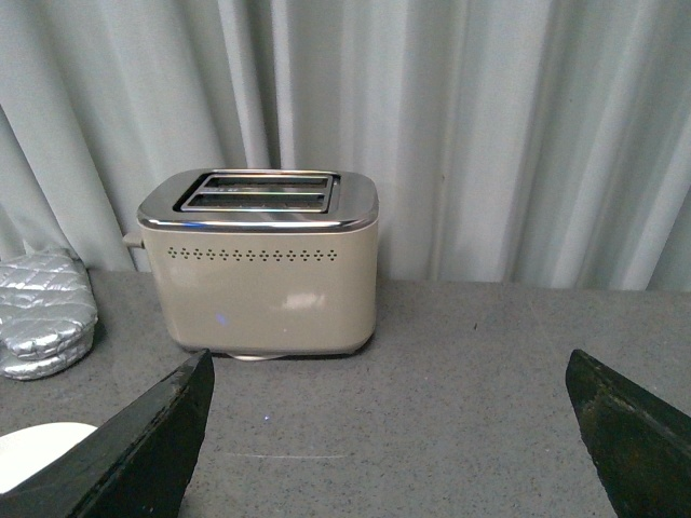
Tell me the width of the toaster in the real world. (Unit: mm) 235
What's the camera's distance to the toaster? (Unit: mm) 423
